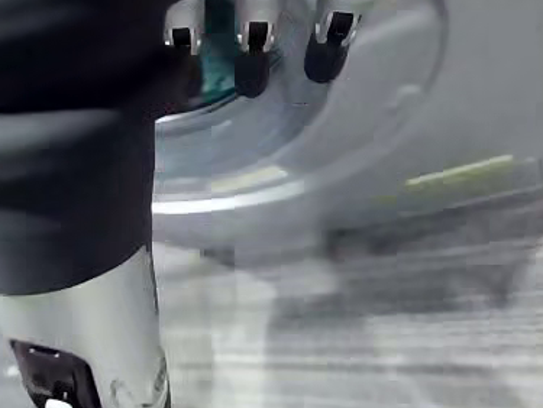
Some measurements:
The 3D distance between the spot at (522,183) and the spot at (314,327) comes to 13.1 inches.
As far as I can tell, the spot at (128,143) is 2.4 inches from the camera.
The camera sees the spot at (314,86) at a depth of 12.4 inches.
The straight-line distance between the spot at (128,143) and the spot at (314,86) is 10.5 inches.
